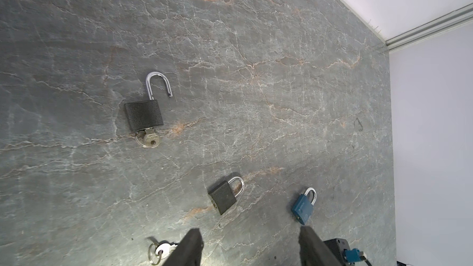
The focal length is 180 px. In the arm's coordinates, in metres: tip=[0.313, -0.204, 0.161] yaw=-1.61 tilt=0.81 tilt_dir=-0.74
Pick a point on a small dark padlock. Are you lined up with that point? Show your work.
Small dark padlock: pixel (223, 198)
Going straight down, the gripper lands at: (175, 196)
Offset right in the image ≈ 0.058 m
Offset up in the image ≈ -0.007 m
Image right, in the arm's axes = (cos(yaw), sin(yaw)) = (cos(-1.61), sin(-1.61)) = (-0.039, -0.999)
Image up, in the arm's axes = (-sin(yaw), cos(yaw)) = (0.999, -0.039)
Move = offset right · image right + offset up · image up = 0.058 · (-0.039, -0.999) + (-0.007) · (0.999, -0.039) = (-0.009, -0.058) m
Target = tip + move = (0.313, -0.204) + (-0.009, -0.058) = (0.304, -0.262) m
Distance to move = √((-0.009)² + (-0.058)²) = 0.059 m
Lined up (within 0.02 m)? 0.059 ≥ 0.02, so no
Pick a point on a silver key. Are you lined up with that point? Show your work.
Silver key: pixel (164, 249)
Going straight down, the gripper lands at: (175, 196)
Offset right in the image ≈ -0.010 m
Offset up in the image ≈ -0.054 m
Image right, in the arm's axes = (cos(yaw), sin(yaw)) = (cos(-1.61), sin(-1.61)) = (-0.039, -0.999)
Image up, in the arm's axes = (-sin(yaw), cos(yaw)) = (0.999, -0.039)
Move = offset right · image right + offset up · image up = -0.010 · (-0.039, -0.999) + (-0.054) · (0.999, -0.039) = (-0.054, 0.012) m
Target = tip + move = (0.313, -0.204) + (-0.054, 0.012) = (0.259, -0.192) m
Distance to move = √((-0.054)² + 0.012²) = 0.055 m
Lined up (within 0.02 m)? 0.055 ≥ 0.02, so no
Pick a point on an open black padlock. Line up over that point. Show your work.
Open black padlock: pixel (143, 114)
Going straight down, the gripper lands at: (175, 196)
Offset right in the image ≈ -0.039 m
Offset up in the image ≈ 0.086 m
Image right, in the arm's axes = (cos(yaw), sin(yaw)) = (cos(-1.61), sin(-1.61)) = (-0.039, -0.999)
Image up, in the arm's axes = (-sin(yaw), cos(yaw)) = (0.999, -0.039)
Move = offset right · image right + offset up · image up = -0.039 · (-0.039, -0.999) + 0.086 · (0.999, -0.039) = (0.087, 0.036) m
Target = tip + move = (0.313, -0.204) + (0.087, 0.036) = (0.400, -0.168) m
Distance to move = √(0.087² + 0.036²) = 0.094 m
Lined up to begin with (within 0.02 m)? 0.094 ≥ 0.02, so no
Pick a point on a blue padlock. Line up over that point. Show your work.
Blue padlock: pixel (302, 206)
Going straight down, the gripper lands at: (175, 196)
Offset right in the image ≈ 0.210 m
Offset up in the image ≈ -0.037 m
Image right, in the arm's axes = (cos(yaw), sin(yaw)) = (cos(-1.61), sin(-1.61)) = (-0.039, -0.999)
Image up, in the arm's axes = (-sin(yaw), cos(yaw)) = (0.999, -0.039)
Move = offset right · image right + offset up · image up = 0.210 · (-0.039, -0.999) + (-0.037) · (0.999, -0.039) = (-0.045, -0.208) m
Target = tip + move = (0.313, -0.204) + (-0.045, -0.208) = (0.268, -0.412) m
Distance to move = √((-0.045)² + (-0.208)²) = 0.213 m
Lined up to begin with (within 0.02 m)? 0.213 ≥ 0.02, so no
